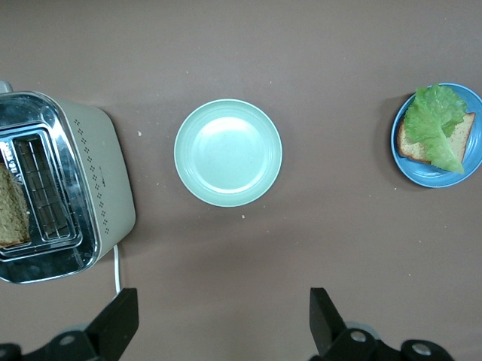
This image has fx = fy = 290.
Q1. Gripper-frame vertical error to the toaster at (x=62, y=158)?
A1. 7.6 centimeters up

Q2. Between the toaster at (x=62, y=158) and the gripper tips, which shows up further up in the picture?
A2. the toaster at (x=62, y=158)

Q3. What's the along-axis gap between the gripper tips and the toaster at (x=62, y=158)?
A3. about 21.3 centimeters

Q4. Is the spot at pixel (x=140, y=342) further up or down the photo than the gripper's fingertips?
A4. down

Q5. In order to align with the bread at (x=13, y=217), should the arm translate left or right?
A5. left

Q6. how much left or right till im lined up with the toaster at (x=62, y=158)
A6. 22.1 centimeters to the left

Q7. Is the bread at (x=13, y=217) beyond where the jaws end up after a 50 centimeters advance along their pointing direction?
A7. no

